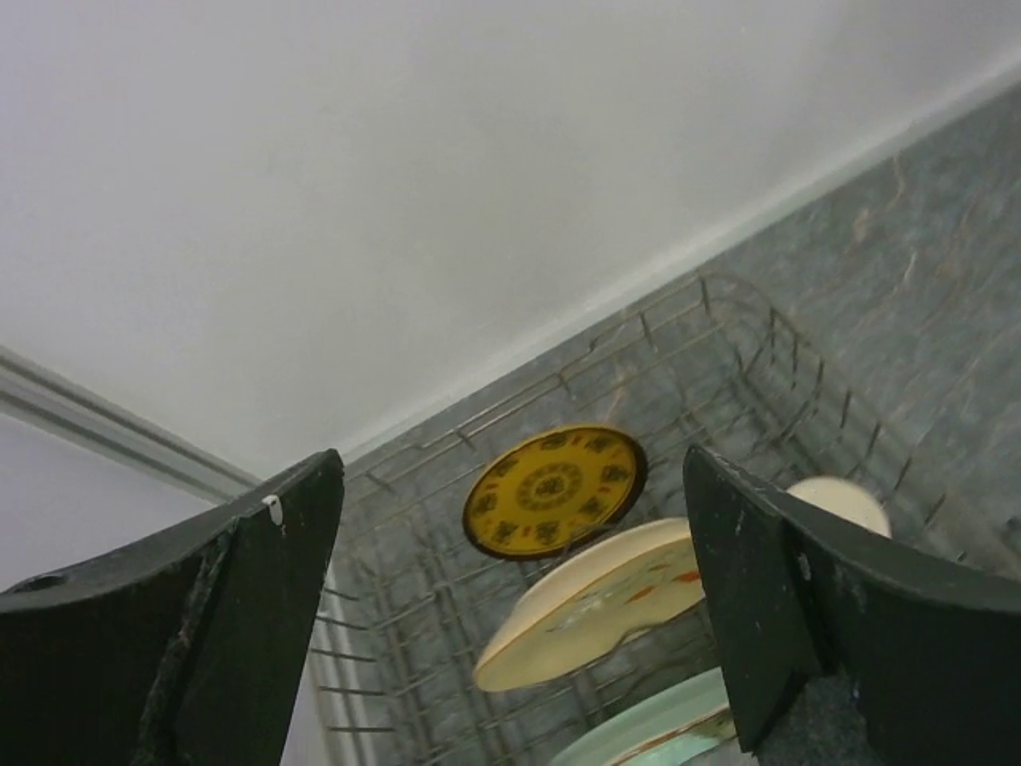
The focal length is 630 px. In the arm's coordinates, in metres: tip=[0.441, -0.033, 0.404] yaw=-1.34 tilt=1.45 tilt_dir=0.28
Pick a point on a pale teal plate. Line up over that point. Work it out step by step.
Pale teal plate: at (681, 722)
Going straight down, the gripper lands at: (713, 675)
Offset right in the picture ≈ 0.001 m
Offset up in the picture ≈ -0.042 m
Picture right, in the arm's axes = (cos(yaw), sin(yaw)) = (cos(-1.34), sin(-1.34)) = (0.229, -0.973)
Picture up, in the arm's axes = (-sin(yaw), cos(yaw)) = (0.973, 0.229)
Move = offset right * picture right + offset up * picture up = 0.001 * (0.229, -0.973) + (-0.042) * (0.973, 0.229) = (-0.041, -0.011) m
Target = tip + move = (0.441, -0.033) + (-0.041, -0.011) = (0.400, -0.044) m
Length of the move = sqrt((-0.041)^2 + (-0.011)^2) = 0.042 m
Lined up to begin with (within 0.02 m)? 0.042 >= 0.02, so no
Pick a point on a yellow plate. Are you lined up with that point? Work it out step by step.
Yellow plate: at (571, 479)
Going straight down, the gripper lands at: (713, 675)
Offset right in the picture ≈ -0.080 m
Offset up in the picture ≈ 0.138 m
Picture right, in the arm's axes = (cos(yaw), sin(yaw)) = (cos(-1.34), sin(-1.34)) = (0.229, -0.973)
Picture up, in the arm's axes = (-sin(yaw), cos(yaw)) = (0.973, 0.229)
Move = offset right * picture right + offset up * picture up = -0.080 * (0.229, -0.973) + 0.138 * (0.973, 0.229) = (0.116, 0.109) m
Target = tip + move = (0.441, -0.033) + (0.116, 0.109) = (0.557, 0.076) m
Length of the move = sqrt(0.116^2 + 0.109^2) = 0.159 m
Lined up (within 0.02 m)? 0.159 >= 0.02, so no
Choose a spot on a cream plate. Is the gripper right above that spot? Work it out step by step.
Cream plate: at (838, 495)
Going straight down, the gripper lands at: (713, 675)
Offset right in the picture ≈ 0.097 m
Offset up in the picture ≈ 0.071 m
Picture right, in the arm's axes = (cos(yaw), sin(yaw)) = (cos(-1.34), sin(-1.34)) = (0.229, -0.973)
Picture up, in the arm's axes = (-sin(yaw), cos(yaw)) = (0.973, 0.229)
Move = offset right * picture right + offset up * picture up = 0.097 * (0.229, -0.973) + 0.071 * (0.973, 0.229) = (0.091, -0.078) m
Target = tip + move = (0.441, -0.033) + (0.091, -0.078) = (0.532, -0.111) m
Length of the move = sqrt(0.091^2 + (-0.078)^2) = 0.120 m
Lined up (within 0.02 m)? 0.120 >= 0.02, so no
